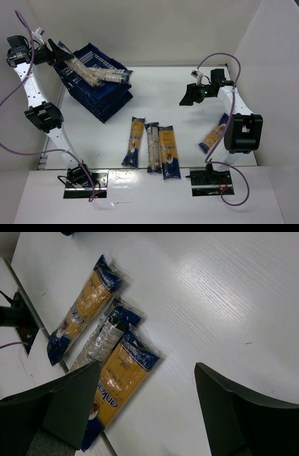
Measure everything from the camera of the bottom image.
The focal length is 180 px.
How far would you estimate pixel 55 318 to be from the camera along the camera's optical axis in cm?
50.4

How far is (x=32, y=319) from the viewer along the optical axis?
0.559 m

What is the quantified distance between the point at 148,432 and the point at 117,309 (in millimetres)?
234

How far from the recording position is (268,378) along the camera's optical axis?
232 millimetres

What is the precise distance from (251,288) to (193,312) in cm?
8.4

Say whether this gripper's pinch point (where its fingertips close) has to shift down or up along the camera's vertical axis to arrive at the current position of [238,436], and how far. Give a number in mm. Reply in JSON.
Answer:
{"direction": "down", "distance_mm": 18}

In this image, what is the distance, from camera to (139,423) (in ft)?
1.146

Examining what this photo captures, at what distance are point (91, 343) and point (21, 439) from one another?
0.310 m

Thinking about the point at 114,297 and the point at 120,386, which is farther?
the point at 114,297

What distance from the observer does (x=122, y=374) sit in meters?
0.336

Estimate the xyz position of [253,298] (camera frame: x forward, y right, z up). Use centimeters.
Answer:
(23.9, 13.2, 5.9)

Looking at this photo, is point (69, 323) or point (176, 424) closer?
point (176, 424)

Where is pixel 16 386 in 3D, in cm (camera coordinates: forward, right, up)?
(64.9, -49.3, -15.8)

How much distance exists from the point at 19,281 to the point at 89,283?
429 millimetres

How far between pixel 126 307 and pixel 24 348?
0.468 m

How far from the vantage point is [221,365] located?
26.4 centimetres

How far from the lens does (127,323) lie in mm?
332

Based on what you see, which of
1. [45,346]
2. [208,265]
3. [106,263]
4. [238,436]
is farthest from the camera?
[45,346]

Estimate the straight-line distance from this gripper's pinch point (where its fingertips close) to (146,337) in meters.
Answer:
0.188

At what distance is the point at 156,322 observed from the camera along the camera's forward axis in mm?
323

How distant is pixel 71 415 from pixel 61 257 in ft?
1.656

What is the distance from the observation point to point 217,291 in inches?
10.41

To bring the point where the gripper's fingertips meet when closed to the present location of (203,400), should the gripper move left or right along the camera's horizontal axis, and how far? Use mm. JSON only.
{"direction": "right", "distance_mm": 40}

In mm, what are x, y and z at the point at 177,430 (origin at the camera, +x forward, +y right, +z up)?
(305, 40, -147)

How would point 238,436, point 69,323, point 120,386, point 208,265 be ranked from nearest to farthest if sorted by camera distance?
point 238,436
point 208,265
point 120,386
point 69,323

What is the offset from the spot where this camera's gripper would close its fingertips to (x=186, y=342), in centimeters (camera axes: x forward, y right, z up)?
(14.4, 5.8, 2.0)
